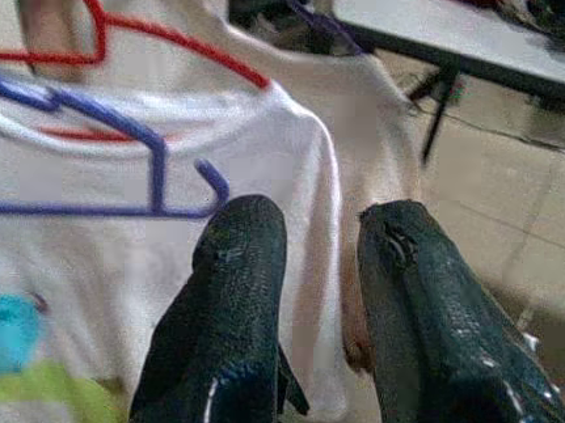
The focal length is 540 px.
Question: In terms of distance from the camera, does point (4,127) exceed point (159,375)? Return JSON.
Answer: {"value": true}

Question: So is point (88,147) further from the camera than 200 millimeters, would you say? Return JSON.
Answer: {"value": true}

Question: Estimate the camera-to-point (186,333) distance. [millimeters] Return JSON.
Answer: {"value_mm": 68}

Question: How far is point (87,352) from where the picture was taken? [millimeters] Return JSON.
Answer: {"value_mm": 389}

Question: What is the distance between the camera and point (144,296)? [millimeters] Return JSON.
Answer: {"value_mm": 370}

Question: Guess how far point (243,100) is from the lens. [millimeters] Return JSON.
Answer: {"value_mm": 295}

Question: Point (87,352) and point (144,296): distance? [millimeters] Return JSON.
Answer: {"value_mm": 66}

